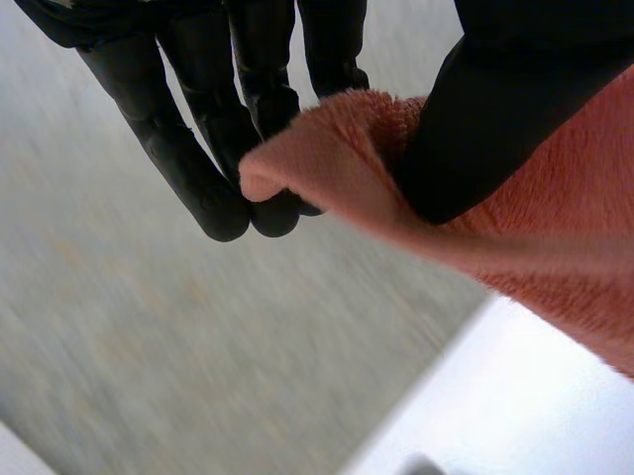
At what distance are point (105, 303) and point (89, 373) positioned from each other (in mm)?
108

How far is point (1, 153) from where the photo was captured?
590mm

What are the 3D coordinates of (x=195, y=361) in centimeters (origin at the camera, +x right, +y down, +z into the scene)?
(-19.7, 19.5, 62.5)

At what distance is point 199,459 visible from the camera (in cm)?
61.1

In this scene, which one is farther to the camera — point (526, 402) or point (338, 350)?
point (338, 350)

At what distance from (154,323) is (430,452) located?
45.5 centimetres

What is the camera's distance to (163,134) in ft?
0.383

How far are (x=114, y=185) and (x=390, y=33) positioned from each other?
0.613 meters

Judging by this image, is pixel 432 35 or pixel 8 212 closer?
pixel 8 212

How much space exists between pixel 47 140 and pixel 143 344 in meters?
0.356

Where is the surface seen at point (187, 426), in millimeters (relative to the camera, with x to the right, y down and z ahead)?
(-206, 294, 612)

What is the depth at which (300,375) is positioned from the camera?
2.174 ft

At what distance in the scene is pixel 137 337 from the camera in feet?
1.996

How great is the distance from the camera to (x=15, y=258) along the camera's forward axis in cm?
58.2

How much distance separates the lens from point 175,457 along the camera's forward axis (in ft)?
1.981

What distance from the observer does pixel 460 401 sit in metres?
0.582

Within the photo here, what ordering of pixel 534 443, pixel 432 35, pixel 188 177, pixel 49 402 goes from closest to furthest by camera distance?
pixel 188 177 → pixel 534 443 → pixel 49 402 → pixel 432 35

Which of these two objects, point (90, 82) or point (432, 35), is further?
point (432, 35)

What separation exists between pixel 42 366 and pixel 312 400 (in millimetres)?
421

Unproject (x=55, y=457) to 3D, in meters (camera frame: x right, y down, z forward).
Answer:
(-0.387, 0.321, 0.570)

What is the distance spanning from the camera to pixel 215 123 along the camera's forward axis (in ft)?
0.403

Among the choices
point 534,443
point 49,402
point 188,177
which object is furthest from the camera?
point 49,402

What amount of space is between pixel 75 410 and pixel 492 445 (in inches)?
23.15
